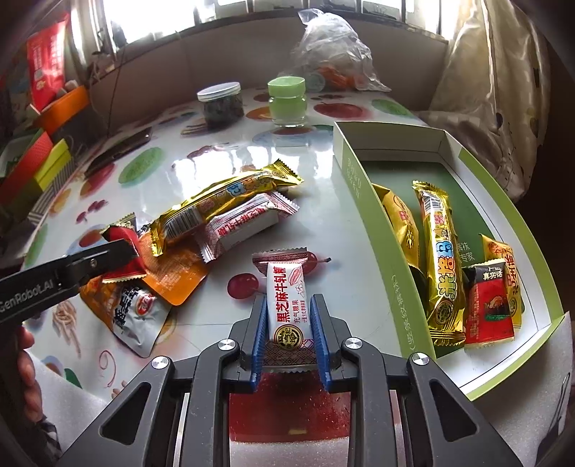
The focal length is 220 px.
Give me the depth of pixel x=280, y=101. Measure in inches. 10
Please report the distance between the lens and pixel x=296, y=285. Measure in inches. 5
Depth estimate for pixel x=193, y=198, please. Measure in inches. 6
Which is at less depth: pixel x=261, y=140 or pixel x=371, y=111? pixel x=261, y=140
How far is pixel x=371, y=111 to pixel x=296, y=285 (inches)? 13
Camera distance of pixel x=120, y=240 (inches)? 5
